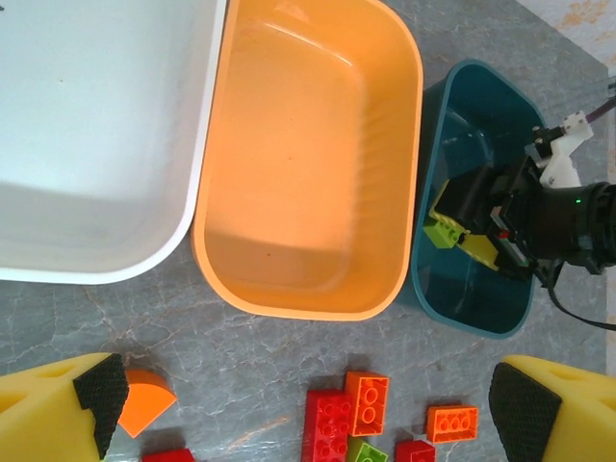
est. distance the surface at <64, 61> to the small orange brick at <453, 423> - 45.7 cm
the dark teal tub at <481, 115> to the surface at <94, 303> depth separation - 17.5 cm
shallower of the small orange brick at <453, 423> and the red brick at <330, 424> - The red brick
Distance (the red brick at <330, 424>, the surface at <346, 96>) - 28.2 cm
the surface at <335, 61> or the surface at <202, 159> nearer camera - The surface at <202, 159>
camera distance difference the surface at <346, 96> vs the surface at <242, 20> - 5.7 cm
